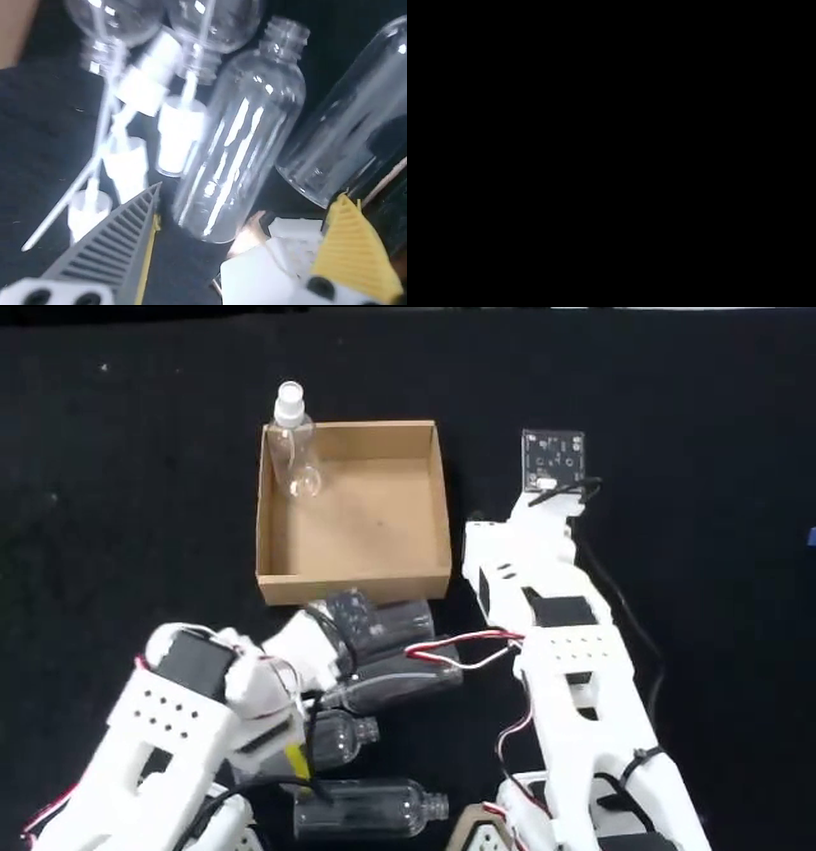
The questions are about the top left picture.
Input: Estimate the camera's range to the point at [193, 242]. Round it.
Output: I'd say 21 cm.
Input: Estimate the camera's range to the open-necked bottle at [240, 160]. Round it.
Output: I'd say 15 cm.
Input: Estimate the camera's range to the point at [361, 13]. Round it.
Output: I'd say 15 cm.
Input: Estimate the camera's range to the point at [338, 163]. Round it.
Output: I'd say 16 cm.
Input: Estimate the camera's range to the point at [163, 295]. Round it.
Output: I'd say 23 cm.
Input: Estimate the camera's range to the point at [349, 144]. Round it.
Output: I'd say 16 cm.
